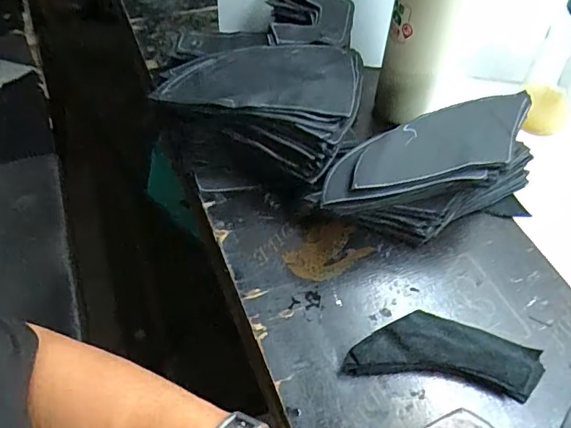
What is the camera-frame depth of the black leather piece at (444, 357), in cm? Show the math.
Edges: (356, 343), (543, 373)
True span across the view: about 14.7 cm
Span in pixels = sqrt((543 - 356)^2 + (373 - 343)^2) = 189 px
Focal length: about 500 px
Depth = focal length * true span / span in pixels = 500 * 14.7 / 189 = 38.9 cm
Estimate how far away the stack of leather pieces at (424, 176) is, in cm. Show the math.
Edges: (317, 200), (530, 106)
True span across the view: about 20.4 cm
Span in pixels = sqrt((530 - 317)^2 + (200 - 106)^2) = 233 px
Depth = focal length * true span / span in pixels = 500 * 20.4 / 233 = 43.8 cm
